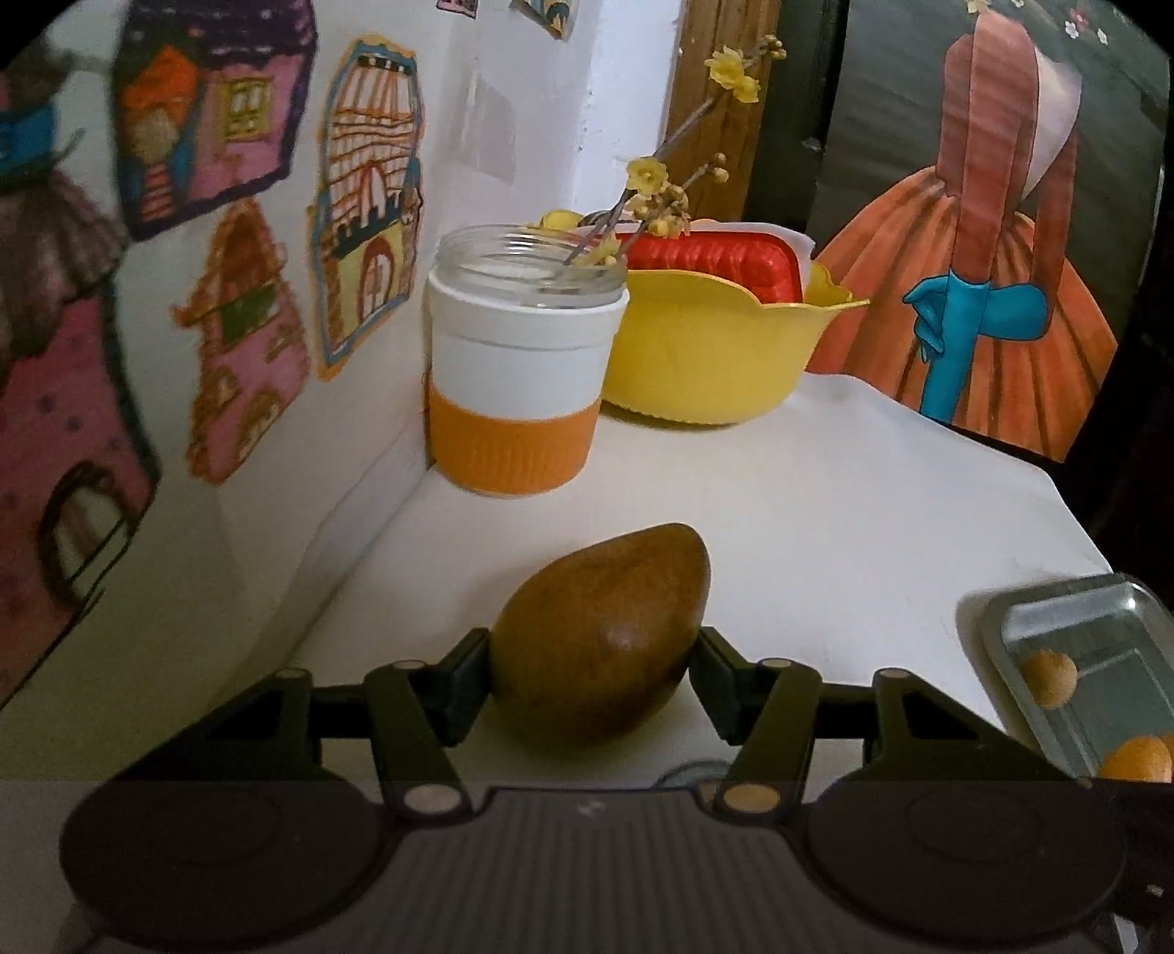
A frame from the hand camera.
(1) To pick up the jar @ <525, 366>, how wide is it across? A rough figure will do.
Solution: 8 centimeters
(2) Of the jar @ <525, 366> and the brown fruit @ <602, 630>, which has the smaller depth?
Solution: the brown fruit
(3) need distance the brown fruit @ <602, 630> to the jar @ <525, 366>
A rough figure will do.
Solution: 12 centimeters
